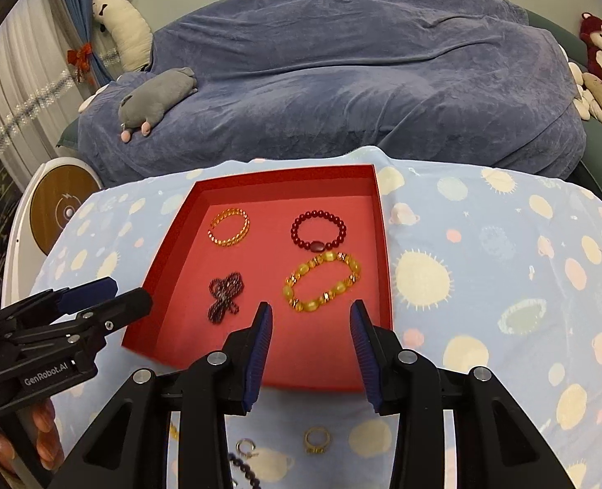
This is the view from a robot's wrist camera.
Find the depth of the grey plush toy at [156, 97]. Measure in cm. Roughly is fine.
83 cm.
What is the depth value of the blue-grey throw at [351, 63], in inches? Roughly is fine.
34 in.
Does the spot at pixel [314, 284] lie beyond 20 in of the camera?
No.
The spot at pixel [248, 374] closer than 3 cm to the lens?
No.
